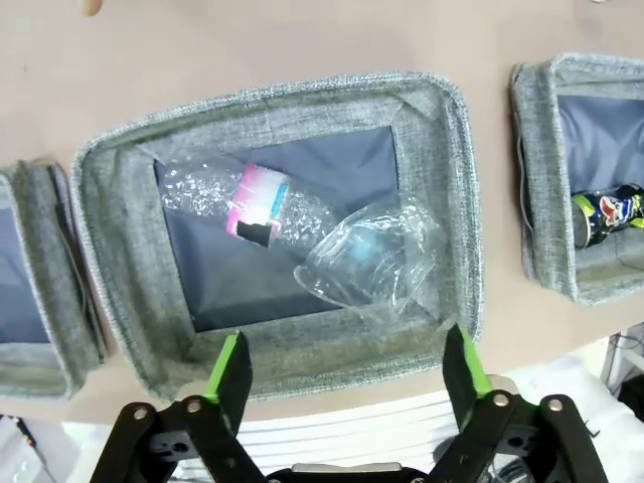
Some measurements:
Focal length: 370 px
In camera coordinates, point x=88, y=312 has a depth of 31.1 cm.
The depth at point x=466, y=70 is 29.0 cm.
The distance from the camera to point x=281, y=111 is 27.9 cm.
Between point x=571, y=168 and point x=88, y=312, the distance is 51.0 cm.
Point x=596, y=57 appears at a camera distance of 21.7 cm.
Point x=245, y=70 lies at roughly 28.2 cm from the camera.
Point x=466, y=70 and point x=281, y=111 are 17.2 cm apart.
